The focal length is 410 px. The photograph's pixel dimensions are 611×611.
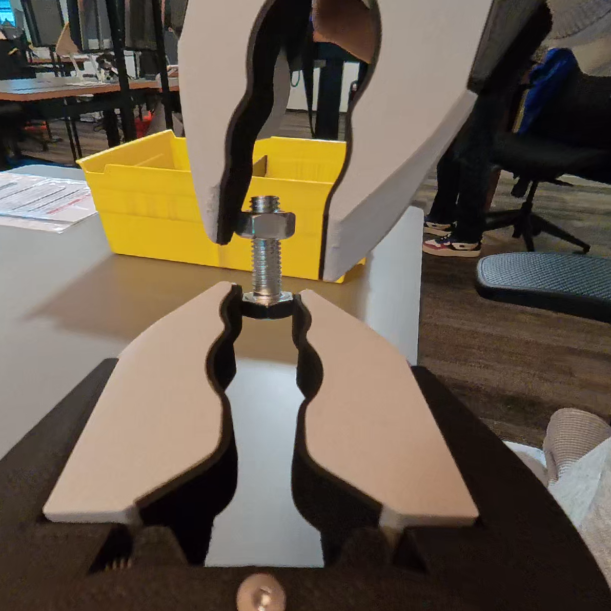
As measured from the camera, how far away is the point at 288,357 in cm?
32.0

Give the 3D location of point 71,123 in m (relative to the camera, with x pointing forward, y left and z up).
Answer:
(3.395, 2.017, 1.539)

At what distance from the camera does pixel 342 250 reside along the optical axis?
0.113 metres

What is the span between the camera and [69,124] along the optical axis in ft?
11.204

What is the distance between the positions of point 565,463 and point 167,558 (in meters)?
0.360

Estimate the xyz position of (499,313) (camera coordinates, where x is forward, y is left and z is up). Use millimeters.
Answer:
(1823, -795, -40)

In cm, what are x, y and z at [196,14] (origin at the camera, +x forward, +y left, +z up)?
(10.8, 2.9, 7.6)

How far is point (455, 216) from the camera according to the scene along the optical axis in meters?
2.321

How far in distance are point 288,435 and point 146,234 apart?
0.285m

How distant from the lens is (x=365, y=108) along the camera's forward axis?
3.99 inches

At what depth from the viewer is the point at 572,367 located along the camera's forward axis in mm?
1537

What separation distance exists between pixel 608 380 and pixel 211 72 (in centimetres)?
175.5

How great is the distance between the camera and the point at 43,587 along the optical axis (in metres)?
0.050

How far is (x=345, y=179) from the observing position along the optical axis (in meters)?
0.105

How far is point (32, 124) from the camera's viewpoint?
14.950 ft
